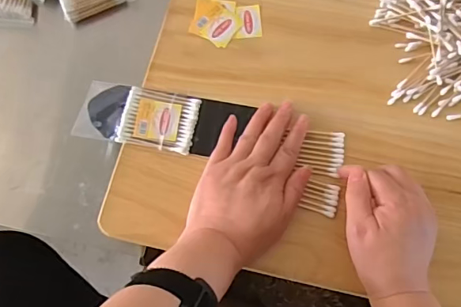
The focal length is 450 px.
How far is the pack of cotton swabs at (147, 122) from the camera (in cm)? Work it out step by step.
Edge pixels: (81, 108), (195, 127)
True size ≈ 11.8 cm
Size in the image = sqrt((195 - 81)^2 + (127 - 108)^2) = 116 px
Distance from the camera = focal length * true size / size in the image = 450 * 11.8 / 116 = 45.8 cm
